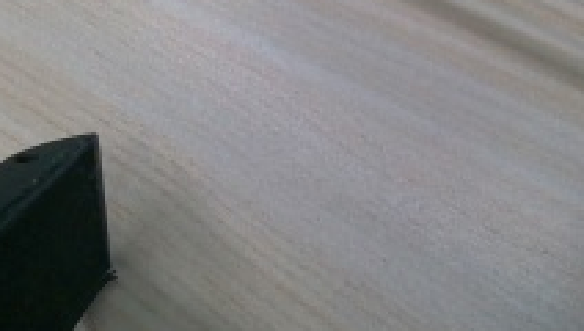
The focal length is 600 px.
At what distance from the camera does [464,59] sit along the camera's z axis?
11.4cm

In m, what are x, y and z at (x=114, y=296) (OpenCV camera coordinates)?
(-0.029, 0.021, 0.102)

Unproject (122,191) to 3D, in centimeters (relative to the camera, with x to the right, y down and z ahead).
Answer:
(-3.0, 0.4, 10.9)

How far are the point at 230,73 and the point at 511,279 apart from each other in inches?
2.49

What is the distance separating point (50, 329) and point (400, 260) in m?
0.054

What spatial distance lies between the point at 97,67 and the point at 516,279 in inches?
3.41

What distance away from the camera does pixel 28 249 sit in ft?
0.219

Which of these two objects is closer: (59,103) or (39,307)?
(39,307)

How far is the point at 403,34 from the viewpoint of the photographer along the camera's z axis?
0.385 feet

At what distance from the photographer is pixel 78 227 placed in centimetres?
7.7

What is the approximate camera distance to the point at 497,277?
9.9 centimetres

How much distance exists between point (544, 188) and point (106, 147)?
0.079 meters

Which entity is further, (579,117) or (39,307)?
(579,117)

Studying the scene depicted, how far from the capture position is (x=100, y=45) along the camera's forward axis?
0.120m

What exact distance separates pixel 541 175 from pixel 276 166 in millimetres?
47

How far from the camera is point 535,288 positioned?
3.86 inches

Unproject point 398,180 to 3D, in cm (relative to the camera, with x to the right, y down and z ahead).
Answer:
(1.9, 0.3, 10.6)

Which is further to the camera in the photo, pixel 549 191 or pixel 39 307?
pixel 549 191

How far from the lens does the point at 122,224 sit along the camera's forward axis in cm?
10.7

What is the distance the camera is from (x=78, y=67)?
0.119m
